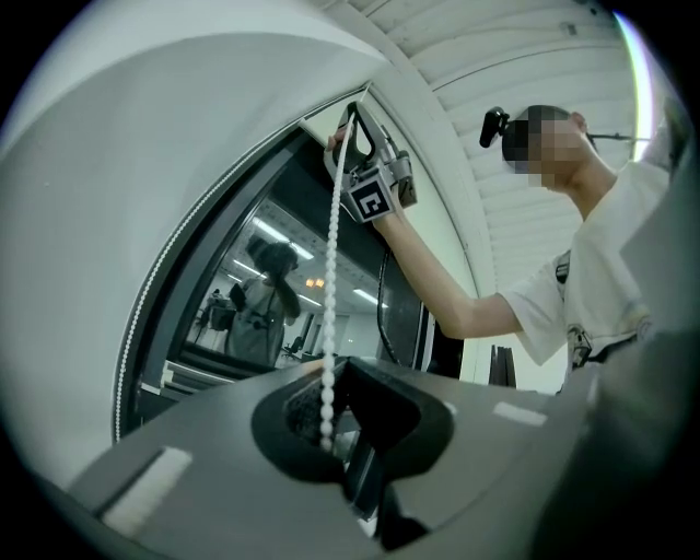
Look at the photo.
Which one is deeper in the image, the spot at (486, 198) or the spot at (450, 154)? Use a full sentence.

Comparing the spot at (486, 198) and the spot at (450, 154), the more distant object is the spot at (486, 198).

Is the spot at (415, 217) located more distant from the camera compared to the spot at (446, 155)? (Y/N)

N.

For the spot at (469, 147) and the spot at (485, 186), which is farther from the camera? Use a full sentence.

Ranking the spot at (469, 147) and the spot at (485, 186) by depth, the farther comes out as the spot at (485, 186).

Say the depth of the spot at (435, 225). [millimetres] Use a full sentence.

By my estimate, the spot at (435, 225) is 872 millimeters from the camera.

How far is the spot at (435, 225) located from the spot at (485, 186)? [millimetres] Use a full sentence.

The vector from the spot at (435, 225) to the spot at (485, 186) has a length of 906 millimeters.

